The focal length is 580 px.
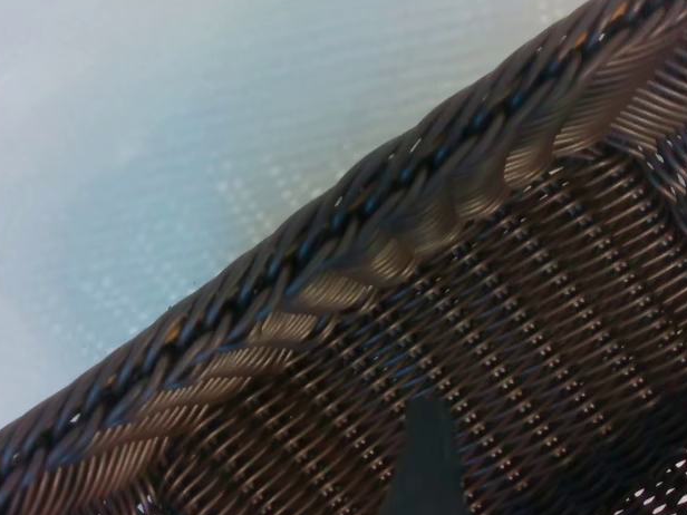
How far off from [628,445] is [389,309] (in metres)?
0.12

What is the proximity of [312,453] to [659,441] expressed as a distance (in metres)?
0.16

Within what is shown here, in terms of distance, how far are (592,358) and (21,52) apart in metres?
0.28

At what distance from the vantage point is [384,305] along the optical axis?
255 mm

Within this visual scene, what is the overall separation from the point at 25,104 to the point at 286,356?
156mm

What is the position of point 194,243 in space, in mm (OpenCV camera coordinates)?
(-67, -6, 259)

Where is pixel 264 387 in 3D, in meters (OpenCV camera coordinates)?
(-0.035, 0.059, 0.262)

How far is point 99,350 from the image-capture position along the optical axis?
26.8 cm

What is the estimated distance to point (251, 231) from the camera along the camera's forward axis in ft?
0.84

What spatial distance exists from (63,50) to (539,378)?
0.25 meters

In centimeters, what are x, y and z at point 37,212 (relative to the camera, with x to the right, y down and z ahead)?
(-13.5, -2.0, 25.8)

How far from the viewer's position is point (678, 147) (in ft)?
0.78

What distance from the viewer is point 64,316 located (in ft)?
0.87

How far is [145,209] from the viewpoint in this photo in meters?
0.26

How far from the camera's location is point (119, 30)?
0.798 ft

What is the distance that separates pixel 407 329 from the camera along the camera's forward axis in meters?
0.26

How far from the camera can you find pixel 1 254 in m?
0.26

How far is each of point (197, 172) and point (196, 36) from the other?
0.06 meters
